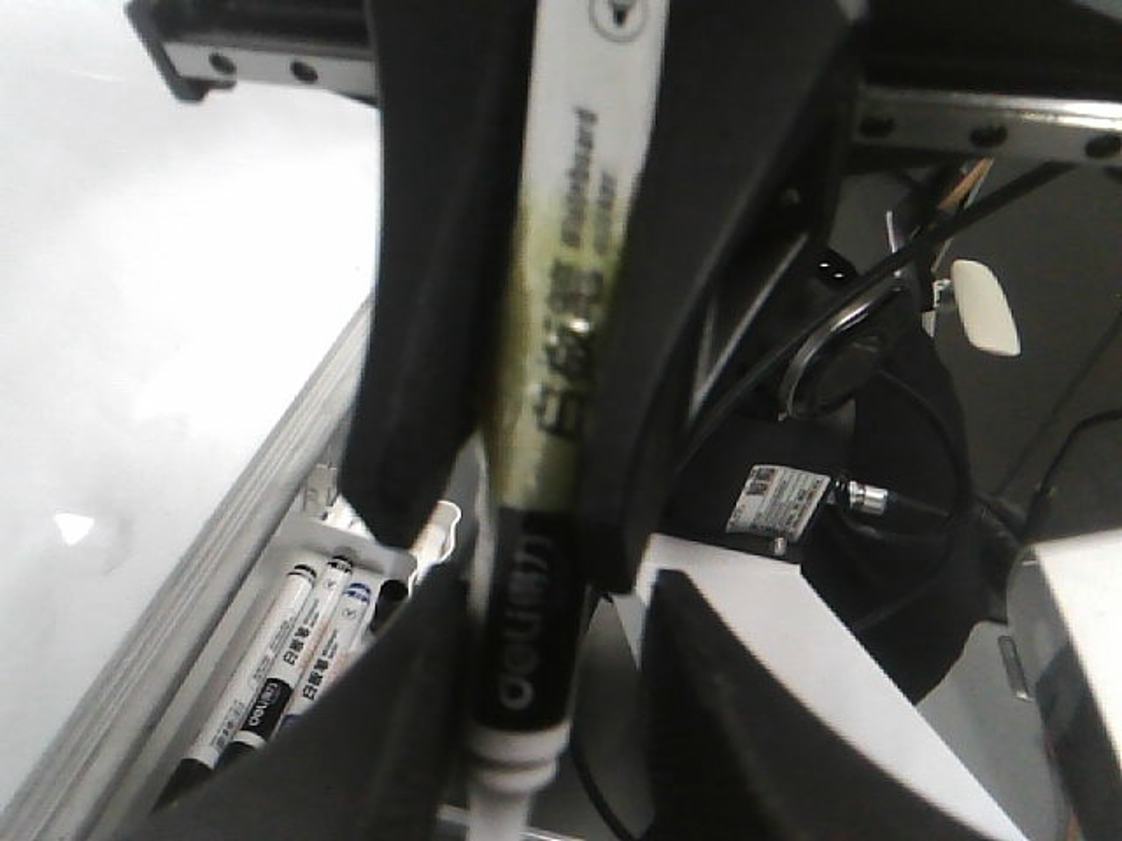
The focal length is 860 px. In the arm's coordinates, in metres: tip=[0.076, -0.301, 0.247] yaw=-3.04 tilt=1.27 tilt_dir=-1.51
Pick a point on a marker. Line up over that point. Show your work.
Marker: at (561, 318)
Where the gripper would land: (559, 631)
Error right in the picture ~ -0.008 m
Error up in the picture ~ 0.005 m
Picture right, in the arm's axes = (cos(yaw), sin(yaw)) = (cos(-3.04), sin(-3.04)) = (-0.995, -0.101)
Picture up, in the arm's axes = (-sin(yaw), cos(yaw)) = (0.101, -0.995)
Move = error right * picture right + error up * picture up = -0.008 * (-0.995, -0.101) + 0.005 * (0.101, -0.995) = (0.008, -0.004) m
Target = tip + move = (0.076, -0.301) + (0.008, -0.004) = (0.084, -0.305) m
Length of the move = sqrt(0.008**2 + (-0.004)**2) = 0.009 m
Lined up before the move (within 0.02 m)? 0.009 < 0.02, so yes
